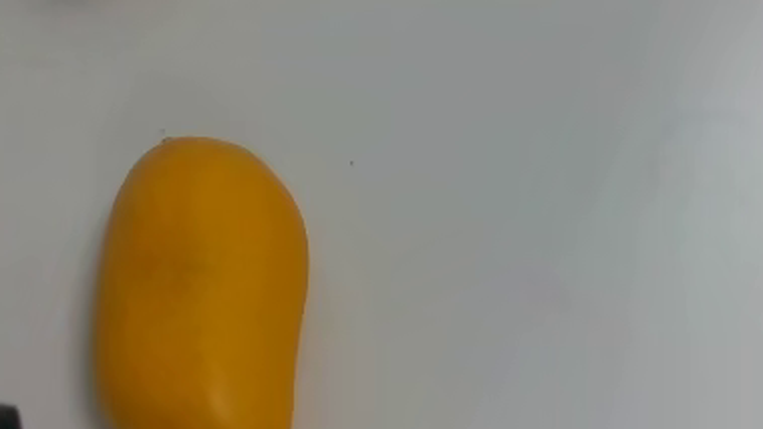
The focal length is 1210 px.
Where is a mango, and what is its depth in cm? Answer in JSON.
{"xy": [204, 266], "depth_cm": 37.2}
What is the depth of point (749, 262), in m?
0.44
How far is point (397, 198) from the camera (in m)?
0.46
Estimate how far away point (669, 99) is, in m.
0.49
